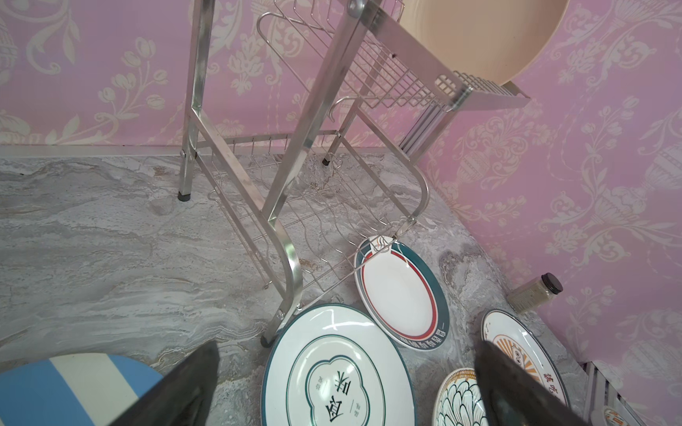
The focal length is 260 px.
> So how far away from us is the blue-striped plate located at column 53, row 394 in this picture, in cm?
22.9
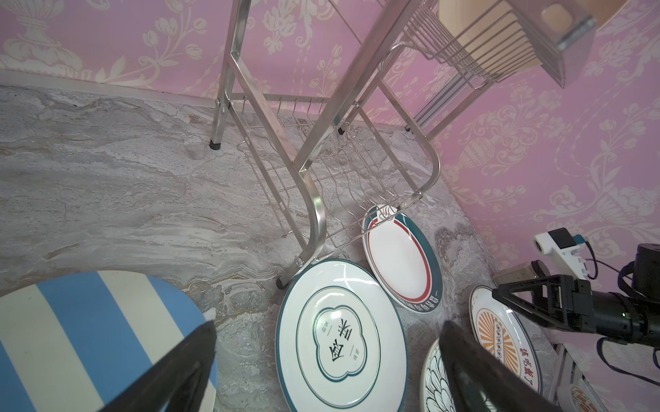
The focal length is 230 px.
> So how far away from us is the cloud-outline plate located at column 343, row 335 in this picture, in cm?
32.4
